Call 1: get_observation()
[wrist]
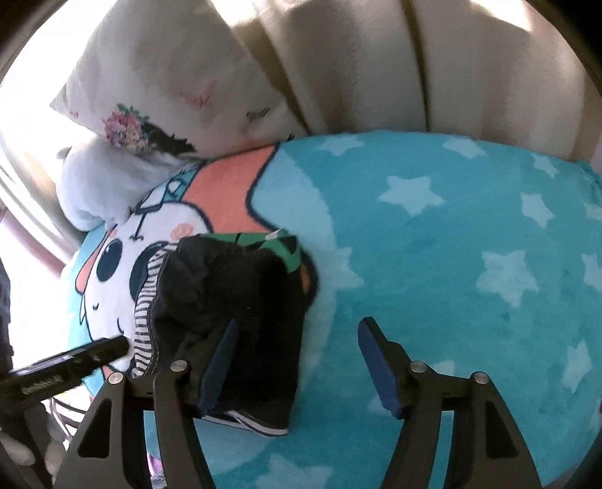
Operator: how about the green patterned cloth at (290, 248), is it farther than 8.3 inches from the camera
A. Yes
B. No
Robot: B.
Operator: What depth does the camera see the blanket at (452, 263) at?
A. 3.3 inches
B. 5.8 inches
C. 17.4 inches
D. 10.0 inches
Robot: B.
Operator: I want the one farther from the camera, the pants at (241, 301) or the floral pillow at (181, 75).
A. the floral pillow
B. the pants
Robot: A.
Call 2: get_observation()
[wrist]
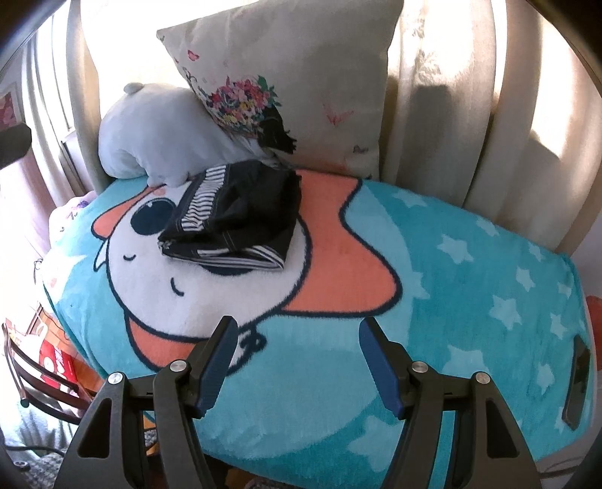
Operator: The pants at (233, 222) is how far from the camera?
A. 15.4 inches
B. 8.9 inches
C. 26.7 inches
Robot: B.
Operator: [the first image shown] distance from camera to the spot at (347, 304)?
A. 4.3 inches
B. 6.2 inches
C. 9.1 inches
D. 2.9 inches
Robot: B.
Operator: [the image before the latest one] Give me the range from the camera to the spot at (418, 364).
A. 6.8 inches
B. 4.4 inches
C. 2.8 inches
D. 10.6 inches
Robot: C.
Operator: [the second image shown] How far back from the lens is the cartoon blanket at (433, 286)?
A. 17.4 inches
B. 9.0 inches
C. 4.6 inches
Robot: B.
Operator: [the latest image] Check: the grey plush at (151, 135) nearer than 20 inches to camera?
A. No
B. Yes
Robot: B.
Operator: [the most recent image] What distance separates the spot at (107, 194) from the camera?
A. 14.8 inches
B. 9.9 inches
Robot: A.
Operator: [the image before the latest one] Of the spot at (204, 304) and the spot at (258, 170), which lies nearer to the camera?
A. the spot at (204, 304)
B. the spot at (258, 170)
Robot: A.
